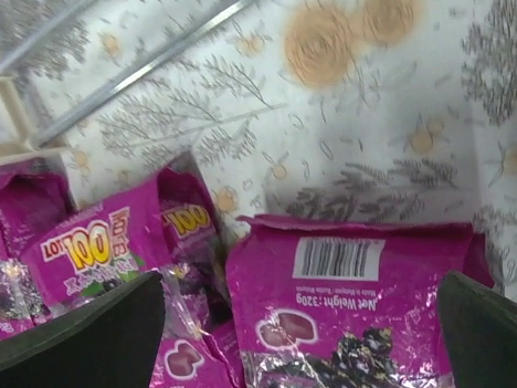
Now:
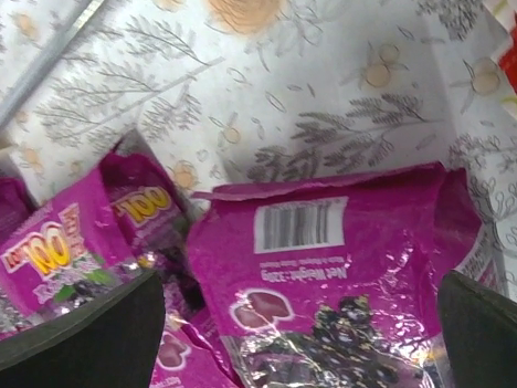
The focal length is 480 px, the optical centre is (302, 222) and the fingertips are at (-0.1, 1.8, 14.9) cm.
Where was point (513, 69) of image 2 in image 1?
out of view
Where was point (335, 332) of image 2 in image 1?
[353, 359]
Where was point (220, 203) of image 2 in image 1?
[262, 229]
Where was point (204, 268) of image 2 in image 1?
[240, 284]
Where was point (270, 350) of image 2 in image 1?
[285, 371]
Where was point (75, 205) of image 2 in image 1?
[127, 208]
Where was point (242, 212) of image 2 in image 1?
[284, 240]
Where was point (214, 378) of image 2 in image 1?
out of view
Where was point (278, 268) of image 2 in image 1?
[313, 293]
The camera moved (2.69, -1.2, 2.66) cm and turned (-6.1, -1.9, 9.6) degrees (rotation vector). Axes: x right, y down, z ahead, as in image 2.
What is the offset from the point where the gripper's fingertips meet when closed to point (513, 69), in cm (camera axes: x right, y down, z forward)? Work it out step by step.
Same point in image 1: out of view, so can't triangulate
Estimated depth: about 17.3 cm
Right of the camera = (x - centre x) * depth / focal length = (513 - 302) * 17.3 / 480 = 7.6 cm
Down from the camera = (y - centre y) * depth / focal length = (69 - 222) * 17.3 / 480 = -5.5 cm
From the fingertips = (right, down, depth) - fingertips = (7.6, -5.5, 17.3) - (-0.1, 1.8, 14.9) = (7.7, -7.3, 2.4) cm
Would closing now pinch that exact spot? no
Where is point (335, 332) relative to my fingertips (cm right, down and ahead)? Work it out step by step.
Same point in image 1: (353, 359)
Lens distortion: small
Corrected for the turn = (353, 359) rotated by (6.1, 1.9, -9.6) degrees = (385, 294)
Disparity in x = 385 - 335 = 50 px
Pixels from centre = 385 - 302 = 83 px
Depth = (focal length * move right - pixels from centre * move ahead) / disparity = (480 * 2.69 - 83 * 2.66) / 50 = (1291.2 - 220.78) / 50 = 1070.42 / 50 = 21.4 cm
Right of the camera = (x - centre x) * depth / focal length = (335 - 302) * 21.4 / 480 = 1.5 cm
Down from the camera = (y - centre y) * depth / focal length = (332 - 222) * 21.4 / 480 = 4.9 cm
From the fingertips = (right, down, depth) - fingertips = (1.5, 4.9, 21.4) - (-0.1, 1.8, 14.9) = (1.6, 3.1, 6.5) cm
Would closing now pinch that exact spot? no
